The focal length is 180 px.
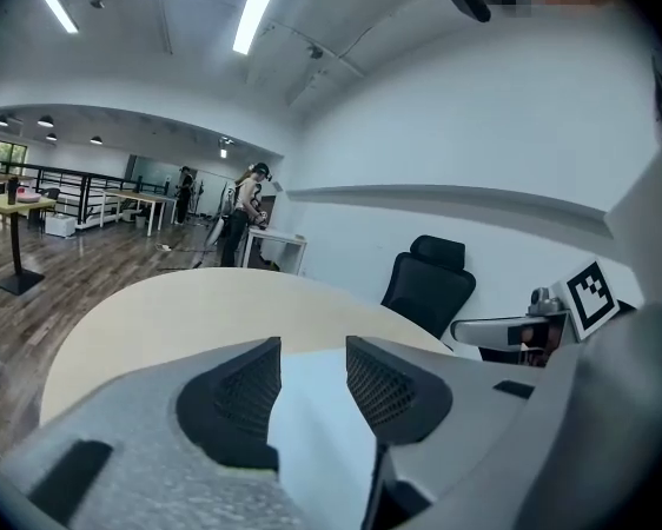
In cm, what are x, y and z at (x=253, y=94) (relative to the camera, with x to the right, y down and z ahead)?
(-128.8, -300.3, 214.2)

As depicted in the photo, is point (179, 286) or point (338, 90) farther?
point (338, 90)

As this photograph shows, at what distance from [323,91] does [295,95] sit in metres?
0.608

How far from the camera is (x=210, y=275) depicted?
1.838 ft

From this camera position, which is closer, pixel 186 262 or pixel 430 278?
pixel 430 278

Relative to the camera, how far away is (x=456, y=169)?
2.939 feet

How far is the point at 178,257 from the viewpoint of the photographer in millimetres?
2167

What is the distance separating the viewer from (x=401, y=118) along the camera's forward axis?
47.03 inches

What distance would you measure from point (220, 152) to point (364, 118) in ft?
13.488

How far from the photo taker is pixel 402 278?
117.1cm

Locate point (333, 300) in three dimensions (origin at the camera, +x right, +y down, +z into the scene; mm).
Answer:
(13, 149, 733)

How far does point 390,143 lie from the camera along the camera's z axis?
1.288 metres

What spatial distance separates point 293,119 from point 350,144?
1.972 m

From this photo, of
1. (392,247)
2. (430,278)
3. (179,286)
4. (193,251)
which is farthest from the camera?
(193,251)

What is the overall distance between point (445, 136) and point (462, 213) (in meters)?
0.537

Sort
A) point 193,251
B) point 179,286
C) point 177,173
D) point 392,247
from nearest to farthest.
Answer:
point 179,286, point 392,247, point 193,251, point 177,173

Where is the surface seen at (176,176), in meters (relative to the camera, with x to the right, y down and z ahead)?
(-4.191, -2.389, 3.427)

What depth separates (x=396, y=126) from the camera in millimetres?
1232

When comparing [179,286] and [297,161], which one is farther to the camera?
[297,161]

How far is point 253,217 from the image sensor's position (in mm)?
1986

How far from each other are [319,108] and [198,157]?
343.1cm

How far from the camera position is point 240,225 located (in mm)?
1942

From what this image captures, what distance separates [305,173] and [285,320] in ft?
8.136
